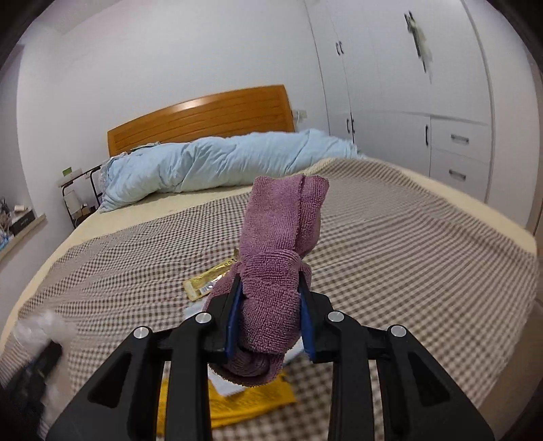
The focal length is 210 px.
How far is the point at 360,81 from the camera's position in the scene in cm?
125.6

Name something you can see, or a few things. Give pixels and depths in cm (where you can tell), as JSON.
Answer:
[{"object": "knotted purple cloth", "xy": [281, 237], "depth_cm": 11.6}, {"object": "yellow packet", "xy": [244, 403], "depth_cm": 14.3}, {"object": "gold wrapper", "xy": [212, 279]}]

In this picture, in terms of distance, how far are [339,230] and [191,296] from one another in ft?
1.056

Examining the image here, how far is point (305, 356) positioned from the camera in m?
0.207

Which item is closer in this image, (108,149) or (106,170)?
(106,170)

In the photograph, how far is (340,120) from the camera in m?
1.750

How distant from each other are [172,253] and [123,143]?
1695 mm

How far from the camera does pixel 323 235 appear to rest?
16.93 inches

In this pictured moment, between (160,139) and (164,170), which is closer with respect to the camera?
(164,170)

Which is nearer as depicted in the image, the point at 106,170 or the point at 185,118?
the point at 106,170

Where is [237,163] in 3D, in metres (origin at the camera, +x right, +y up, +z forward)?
(-0.131, 0.244, 0.796)

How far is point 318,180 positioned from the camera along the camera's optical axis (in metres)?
0.137

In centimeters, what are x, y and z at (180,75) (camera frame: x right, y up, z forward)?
(-81.4, 135.8, 141.6)

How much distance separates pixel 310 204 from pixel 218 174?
0.742m

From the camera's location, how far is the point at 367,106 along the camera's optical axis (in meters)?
1.317

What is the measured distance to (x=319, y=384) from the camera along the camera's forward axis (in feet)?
0.558

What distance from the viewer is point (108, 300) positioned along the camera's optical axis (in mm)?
325

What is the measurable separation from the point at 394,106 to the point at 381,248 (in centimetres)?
126.2
